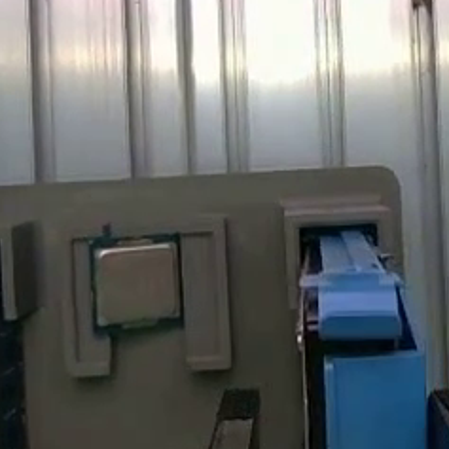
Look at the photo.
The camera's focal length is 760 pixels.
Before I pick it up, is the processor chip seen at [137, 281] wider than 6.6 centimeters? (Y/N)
N
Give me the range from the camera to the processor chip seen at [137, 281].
0.293 meters
